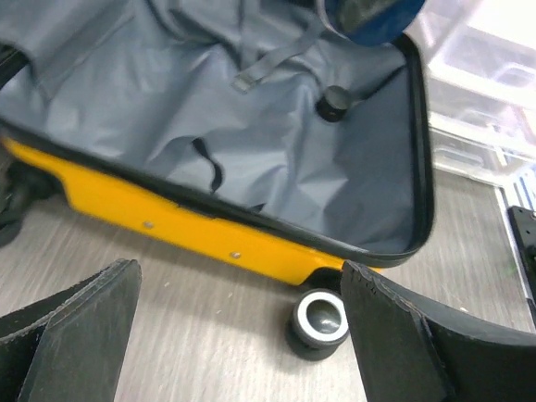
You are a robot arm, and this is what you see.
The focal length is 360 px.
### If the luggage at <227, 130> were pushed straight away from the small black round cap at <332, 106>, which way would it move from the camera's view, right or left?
Left

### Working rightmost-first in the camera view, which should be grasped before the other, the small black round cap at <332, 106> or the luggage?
The small black round cap

